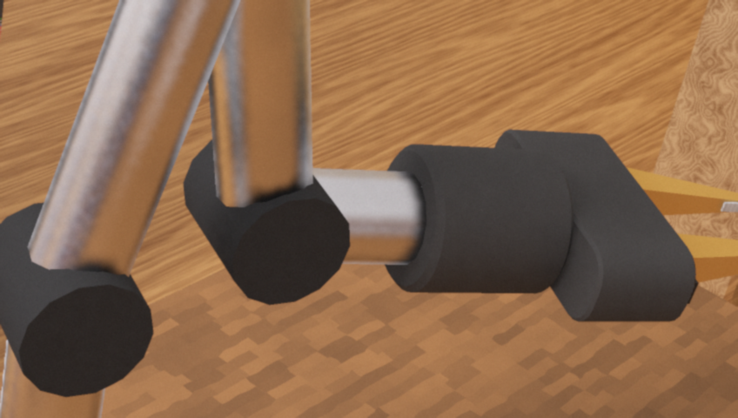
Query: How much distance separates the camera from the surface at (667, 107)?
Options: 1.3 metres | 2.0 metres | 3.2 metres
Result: 3.2 metres
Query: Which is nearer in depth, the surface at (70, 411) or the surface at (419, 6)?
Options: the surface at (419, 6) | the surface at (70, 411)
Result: the surface at (70, 411)
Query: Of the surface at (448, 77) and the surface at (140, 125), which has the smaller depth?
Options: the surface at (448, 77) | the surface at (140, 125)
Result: the surface at (140, 125)
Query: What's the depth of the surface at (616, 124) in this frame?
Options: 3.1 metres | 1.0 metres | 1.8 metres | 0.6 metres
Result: 3.1 metres
